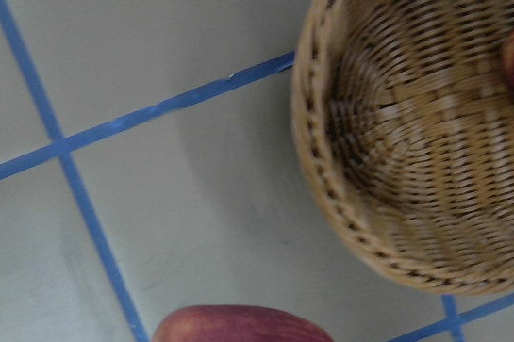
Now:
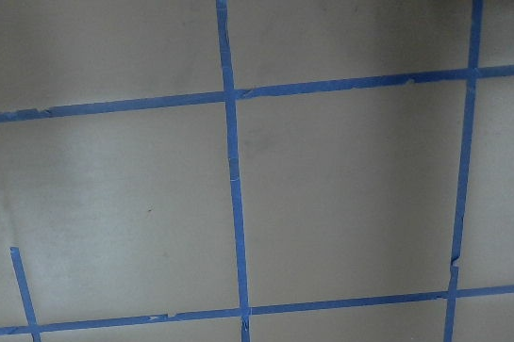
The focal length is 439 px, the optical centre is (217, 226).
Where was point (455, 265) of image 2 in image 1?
out of view
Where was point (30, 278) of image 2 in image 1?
out of view
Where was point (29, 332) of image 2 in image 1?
out of view
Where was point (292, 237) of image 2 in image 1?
out of view
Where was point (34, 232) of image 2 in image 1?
out of view
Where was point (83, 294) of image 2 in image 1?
out of view
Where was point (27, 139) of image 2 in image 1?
out of view
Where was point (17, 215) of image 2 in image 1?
out of view
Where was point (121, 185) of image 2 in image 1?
out of view
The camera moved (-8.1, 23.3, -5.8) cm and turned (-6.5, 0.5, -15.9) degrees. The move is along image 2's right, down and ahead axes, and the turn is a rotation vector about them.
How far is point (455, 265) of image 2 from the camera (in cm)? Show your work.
In image 1: out of view, so can't triangulate
Depth ≈ 49.2 cm
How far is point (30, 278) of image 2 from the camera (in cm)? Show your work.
In image 1: out of view, so can't triangulate
Depth ≈ 49.3 cm
